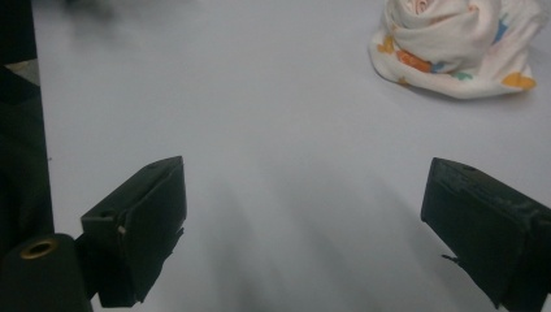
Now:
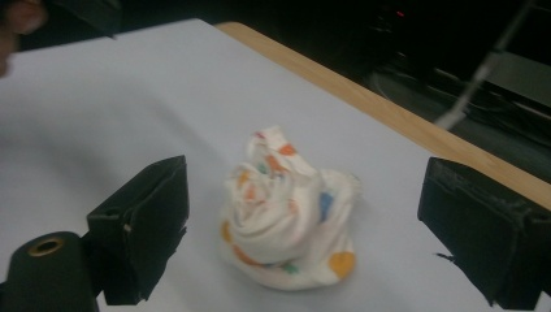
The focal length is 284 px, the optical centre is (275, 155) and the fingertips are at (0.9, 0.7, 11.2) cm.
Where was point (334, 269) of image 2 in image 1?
[511, 85]
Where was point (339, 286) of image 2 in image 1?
[516, 103]
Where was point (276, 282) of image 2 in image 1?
[444, 86]
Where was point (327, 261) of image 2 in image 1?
[502, 79]
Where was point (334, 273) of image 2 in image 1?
[511, 86]
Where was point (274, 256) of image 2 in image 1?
[454, 49]
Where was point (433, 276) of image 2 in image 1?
out of view
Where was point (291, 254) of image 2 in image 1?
[471, 50]
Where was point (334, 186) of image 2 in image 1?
[512, 10]
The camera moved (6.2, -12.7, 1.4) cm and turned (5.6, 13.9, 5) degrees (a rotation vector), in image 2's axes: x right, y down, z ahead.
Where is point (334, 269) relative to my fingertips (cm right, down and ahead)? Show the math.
Match in image 1: (511, 85)
Lens distortion: small
With the camera's turn undone = (511, 85) rotated by (-5.6, -13.9, -5) degrees = (405, 107)
Disparity in y = 107 - 269 = -162 px
Pixels from centre = 107 - 155 = -48 px
Depth = (focal length · move down - pixels from centre · move ahead) / disparity = (284 · (-12.7) - (-48) · 1.4) / (-162) = (-3606.8 - (-67.2)) / (-162) = -3539.6 / (-162) = 21.8 cm
Right of the camera = (x - centre x) · depth / focal length = (334 - 275) · 21.8 / 284 = 4.5 cm
Down from the camera = (y - centre y) · depth / focal length = (269 - 155) · 21.8 / 284 = 8.8 cm
From the fingertips = (right, down, depth) - fingertips = (4.5, 8.8, 21.8) - (0.9, 0.7, 11.2) = (3.6, 8.1, 10.6) cm
Between the fingers? no
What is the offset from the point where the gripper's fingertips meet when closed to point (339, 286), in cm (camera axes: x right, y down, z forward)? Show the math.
Match in image 1: (516, 103)
Lens distortion: small
With the camera's turn undone = (516, 103) rotated by (-5.6, -13.9, -5) degrees = (411, 122)
Disparity in y = 122 - 286 = -164 px
Pixels from centre = 122 - 155 = -33 px
Depth = (focal length · move down - pixels from centre · move ahead) / disparity = (284 · (-12.7) - (-33) · 1.4) / (-164) = (-3606.8 - (-46.2)) / (-164) = -3560.6 / (-164) = 21.7 cm
Right of the camera = (x - centre x) · depth / focal length = (339 - 275) · 21.7 / 284 = 4.9 cm
Down from the camera = (y - centre y) · depth / focal length = (286 - 155) · 21.7 / 284 = 10.0 cm
From the fingertips = (right, down, depth) - fingertips = (4.9, 10.0, 21.7) - (0.9, 0.7, 11.2) = (4.0, 9.3, 10.5) cm
Between the fingers? no
